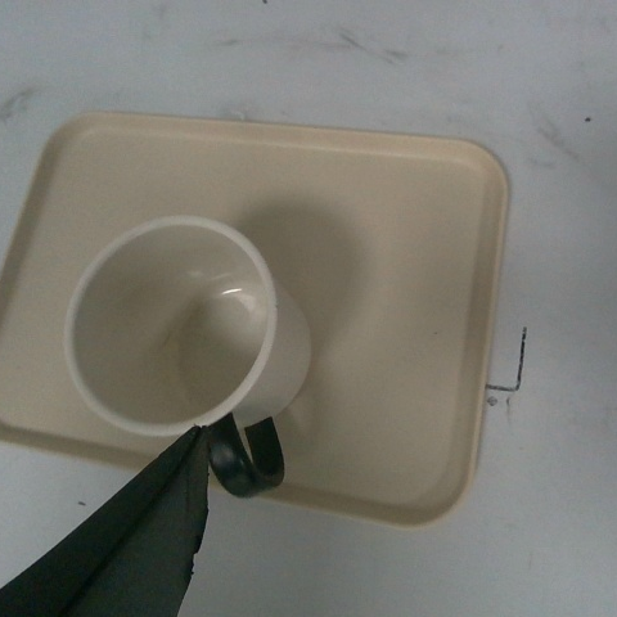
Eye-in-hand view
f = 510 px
Q1. fingers to the mug near (184, 337) how far
a: 37.3 cm
b: 23.1 cm
A1. b

